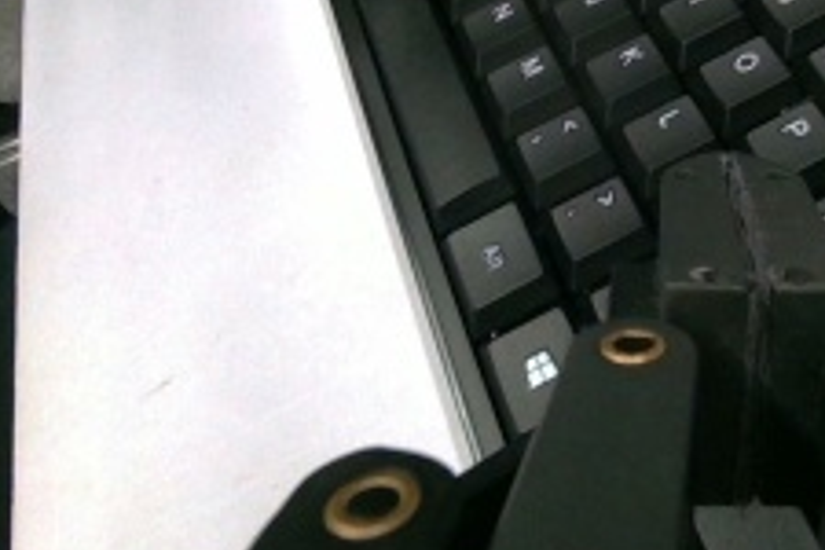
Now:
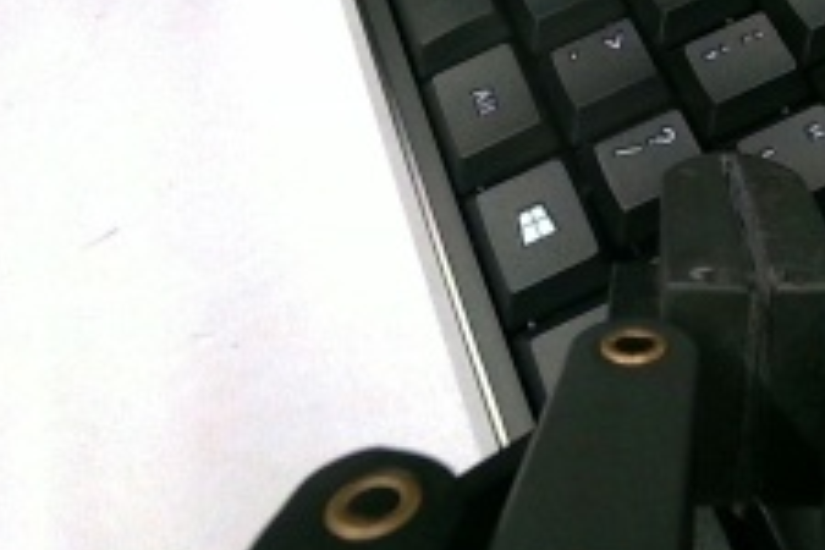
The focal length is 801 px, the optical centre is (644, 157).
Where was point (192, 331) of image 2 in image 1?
[237, 475]
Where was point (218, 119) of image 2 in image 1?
[259, 273]
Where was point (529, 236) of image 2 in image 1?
[535, 380]
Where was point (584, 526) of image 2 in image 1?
on the gripper
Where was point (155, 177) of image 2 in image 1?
[204, 330]
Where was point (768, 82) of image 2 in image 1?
hidden
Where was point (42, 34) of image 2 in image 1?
[105, 201]
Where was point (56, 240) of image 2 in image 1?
[116, 392]
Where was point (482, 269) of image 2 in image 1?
[495, 411]
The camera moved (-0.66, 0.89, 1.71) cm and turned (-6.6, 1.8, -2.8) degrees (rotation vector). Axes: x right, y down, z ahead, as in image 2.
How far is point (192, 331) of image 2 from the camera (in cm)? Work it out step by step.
In image 1: (237, 475)
Lens distortion: small
With the camera's turn undone = (237, 475) rotated by (6.6, -1.8, 2.8) degrees = (208, 357)
Shift in y = 357 - 331 = 26 px
Pixels from centre = 357 - 157 = 200 px
Depth = (focal length · move down - pixels from centre · move ahead) / shift = (801 · 0.89 - 200 · 1.71) / 26 = (712.89 - 342) / 26 = 370.89 / 26 = 14.3 cm
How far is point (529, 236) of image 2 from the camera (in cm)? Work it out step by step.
In image 1: (535, 380)
Lens distortion: small
With the camera's turn undone = (535, 380) rotated by (6.6, -1.8, 2.8) degrees = (504, 278)
Shift in y = 278 - 236 = 42 px
Pixels from centre = 278 - 157 = 121 px
Depth = (focal length · move down - pixels from centre · move ahead) / shift = (801 · 0.89 - 121 · 1.71) / 42 = (712.89 - 206.91) / 42 = 505.98 / 42 = 12.0 cm
